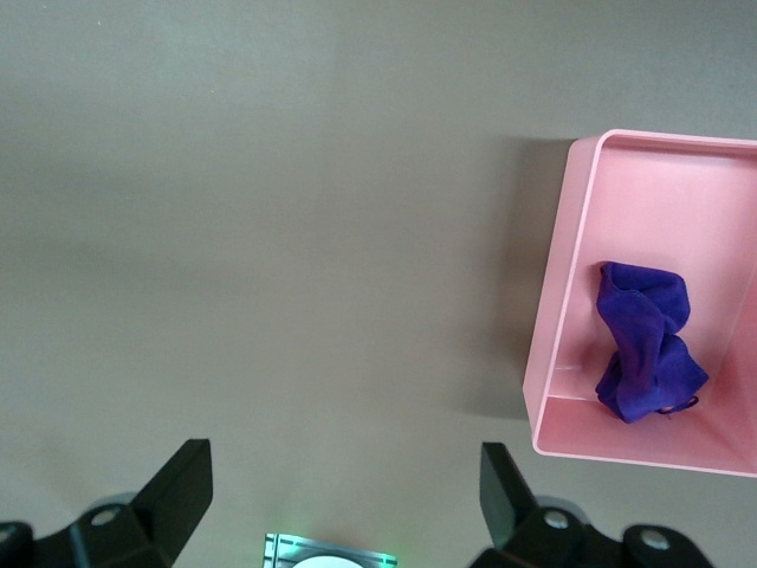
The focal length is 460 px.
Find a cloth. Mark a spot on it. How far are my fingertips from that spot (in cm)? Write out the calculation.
Where the fingertips would meet: pixel (351, 452), depth ~ 16.4 cm
Cloth: pixel (645, 343), depth ~ 47.8 cm
Ahead = object depth - fingertip depth = 47.8 - 16.4 = 31.4 cm
Right of the fingertips ~ 28.8 cm
Down from the fingertips ~ 0.1 cm
Total distance = sqrt(ahead**2 + right**2 + down**2) = sqrt(31.4**2 + 28.8**2 + 0.1**2) = 42.6 cm
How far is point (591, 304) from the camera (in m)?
0.519
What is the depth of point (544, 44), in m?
0.438
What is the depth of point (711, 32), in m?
0.425
